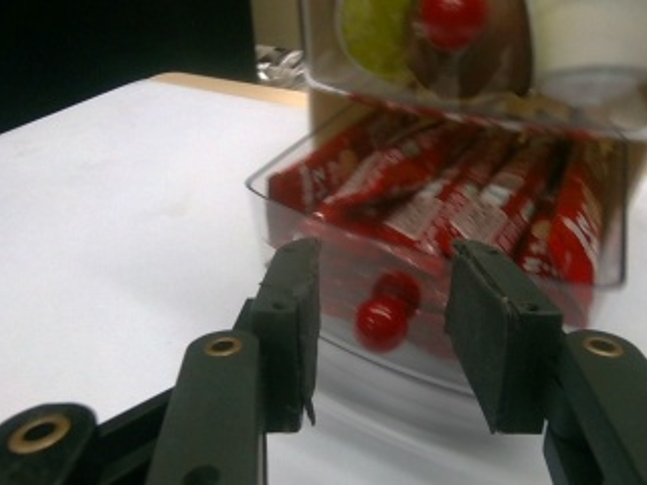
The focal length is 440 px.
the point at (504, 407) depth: 75 mm
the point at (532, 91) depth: 132 mm
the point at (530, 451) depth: 159 mm
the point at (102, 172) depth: 338 mm
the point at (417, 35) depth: 132 mm
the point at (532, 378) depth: 73 mm
